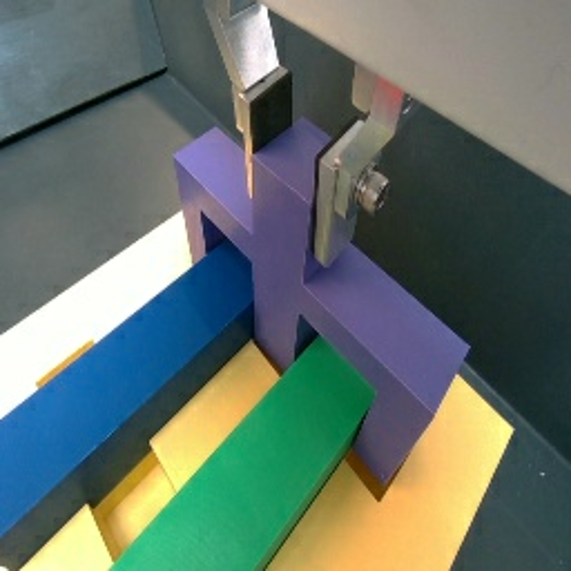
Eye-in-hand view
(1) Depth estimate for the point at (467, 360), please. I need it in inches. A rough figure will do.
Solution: 11 in.
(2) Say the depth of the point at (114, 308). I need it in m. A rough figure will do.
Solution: 0.21 m.
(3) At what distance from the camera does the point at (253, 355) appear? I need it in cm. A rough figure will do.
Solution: 21 cm.
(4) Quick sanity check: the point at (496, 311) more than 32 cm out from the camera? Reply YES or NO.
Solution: NO.
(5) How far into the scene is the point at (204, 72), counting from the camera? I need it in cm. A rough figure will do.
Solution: 40 cm.
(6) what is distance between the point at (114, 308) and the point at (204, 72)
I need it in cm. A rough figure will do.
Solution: 27 cm.
